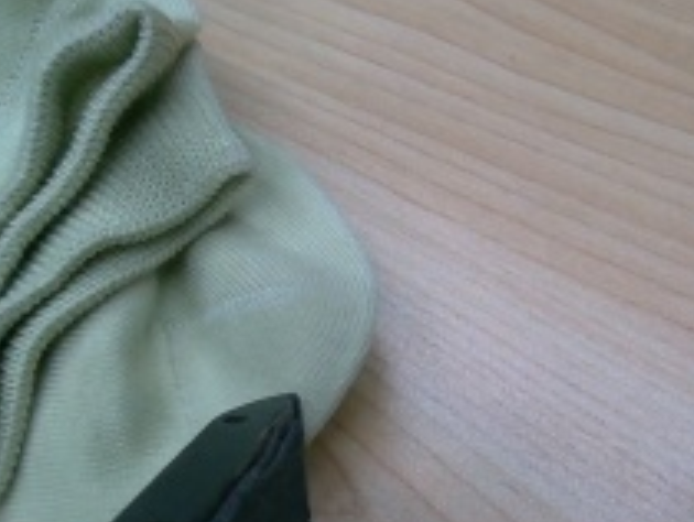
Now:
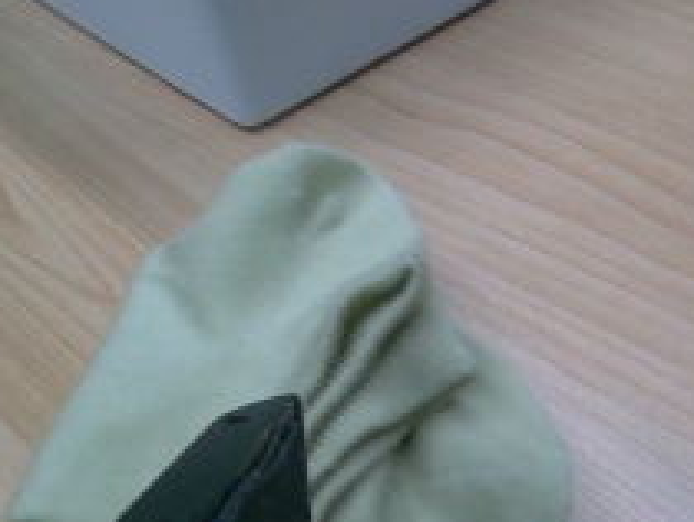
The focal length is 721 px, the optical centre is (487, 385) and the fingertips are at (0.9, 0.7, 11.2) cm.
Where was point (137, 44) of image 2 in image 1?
out of view
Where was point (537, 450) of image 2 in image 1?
[332, 265]
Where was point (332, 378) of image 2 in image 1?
[50, 176]
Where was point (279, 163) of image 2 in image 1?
out of view
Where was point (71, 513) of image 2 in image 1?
out of view
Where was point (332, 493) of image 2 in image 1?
[52, 322]
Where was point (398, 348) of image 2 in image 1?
[141, 138]
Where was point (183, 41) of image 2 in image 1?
out of view
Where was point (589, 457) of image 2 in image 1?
[419, 287]
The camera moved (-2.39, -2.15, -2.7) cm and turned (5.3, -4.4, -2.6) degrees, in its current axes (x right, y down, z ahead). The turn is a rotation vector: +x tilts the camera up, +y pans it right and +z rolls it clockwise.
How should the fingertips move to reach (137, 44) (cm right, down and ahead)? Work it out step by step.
Same point in image 1: out of view, so can't triangulate
Depth by eye ≈ 24.0 cm
Right of the camera ≈ -11.8 cm
Down from the camera ≈ -11.5 cm
Offset = (right, down, depth) - fingertips = (-11.8, -11.5, 24.0) - (0.9, 0.7, 11.2) = (-12.7, -12.2, 12.8) cm
Between the fingers? no
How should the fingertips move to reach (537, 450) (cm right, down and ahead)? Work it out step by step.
Same point in image 1: (332, 265)
Lens distortion: small
Corrected for the turn = (332, 265) rotated by (-5.3, 4.4, 2.6) degrees = (394, 328)
Parallax in x = 394 - 537 = -143 px
Pixels from centre = 394 - 487 = -93 px
Depth = (focal length × move right - pixels from centre × move ahead) / parallax = (721 × (-2.39) - (-93) × (-2.7)) / (-143) = (-1723.19 - 251.1) / (-143) = -1974.29 / (-143) = 13.8 cm
Right of the camera = (x - centre x) × depth / focal length = (537 - 487) × 13.8 / 721 = 1.0 cm
Down from the camera = (y - centre y) × depth / focal length = (450 - 385) × 13.8 / 721 = 1.2 cm
Offset = (right, down, depth) - fingertips = (1.0, 1.2, 13.8) - (0.9, 0.7, 11.2) = (0.1, 0.5, 2.6) cm
Between the fingers? no
